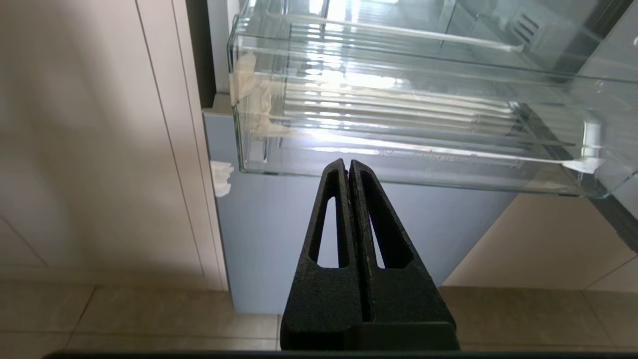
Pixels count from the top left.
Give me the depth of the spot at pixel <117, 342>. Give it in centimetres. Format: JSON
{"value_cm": 98.5}
